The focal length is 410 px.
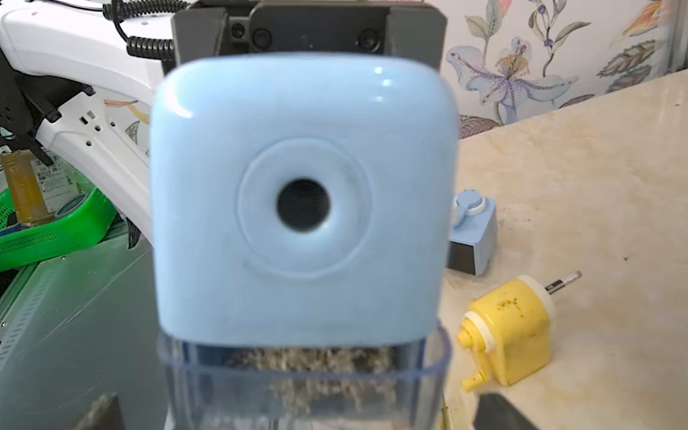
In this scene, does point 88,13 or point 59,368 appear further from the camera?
point 59,368

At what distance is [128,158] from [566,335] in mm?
473

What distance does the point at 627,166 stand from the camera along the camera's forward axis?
602 mm

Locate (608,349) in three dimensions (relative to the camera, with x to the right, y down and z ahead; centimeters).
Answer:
(24.9, 11.8, 43.0)

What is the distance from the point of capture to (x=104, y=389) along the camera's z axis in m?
0.54

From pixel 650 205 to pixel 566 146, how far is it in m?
0.15

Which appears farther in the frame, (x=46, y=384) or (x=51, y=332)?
(x=51, y=332)

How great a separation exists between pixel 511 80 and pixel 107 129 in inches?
26.44

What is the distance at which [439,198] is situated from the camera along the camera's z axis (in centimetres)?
6.4

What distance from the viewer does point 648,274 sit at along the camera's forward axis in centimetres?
47.7

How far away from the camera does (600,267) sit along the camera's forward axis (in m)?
0.50

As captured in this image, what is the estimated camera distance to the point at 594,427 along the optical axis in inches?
15.19

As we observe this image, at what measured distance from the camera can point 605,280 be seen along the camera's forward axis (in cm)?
48.4

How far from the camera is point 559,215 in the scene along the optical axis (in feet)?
1.86

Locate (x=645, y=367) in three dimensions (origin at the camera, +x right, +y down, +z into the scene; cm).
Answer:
(26.9, 12.7, 41.1)

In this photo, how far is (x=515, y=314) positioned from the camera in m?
0.39

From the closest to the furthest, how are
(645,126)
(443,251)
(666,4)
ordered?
(443,251) → (645,126) → (666,4)

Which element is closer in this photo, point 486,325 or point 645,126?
point 486,325

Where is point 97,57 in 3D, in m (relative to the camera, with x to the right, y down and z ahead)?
(-0.185, -0.110, 0.279)

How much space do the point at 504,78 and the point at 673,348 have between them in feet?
1.58

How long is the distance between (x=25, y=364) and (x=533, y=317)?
0.74 m

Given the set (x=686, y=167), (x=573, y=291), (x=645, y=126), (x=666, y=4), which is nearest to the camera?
(x=573, y=291)

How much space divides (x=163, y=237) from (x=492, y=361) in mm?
401
